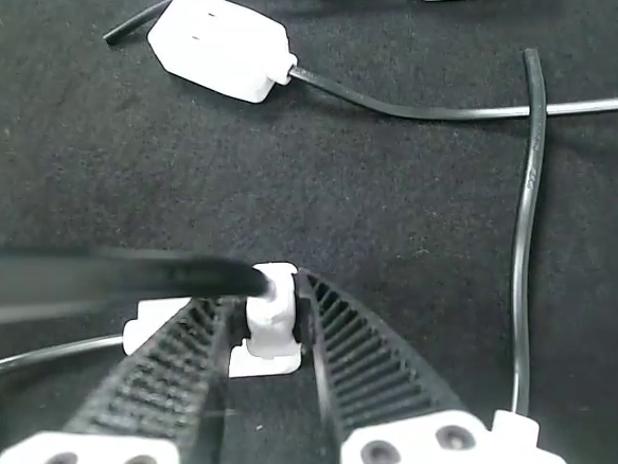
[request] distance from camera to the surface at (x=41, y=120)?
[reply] 19.9 centimetres.
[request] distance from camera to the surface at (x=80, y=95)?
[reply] 20.1 centimetres.
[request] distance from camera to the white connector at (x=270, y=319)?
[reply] 12.1 centimetres.
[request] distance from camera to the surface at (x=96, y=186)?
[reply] 18.7 centimetres.
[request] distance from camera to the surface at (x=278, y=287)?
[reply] 12.4 centimetres.
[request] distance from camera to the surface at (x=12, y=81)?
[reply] 20.7 centimetres.
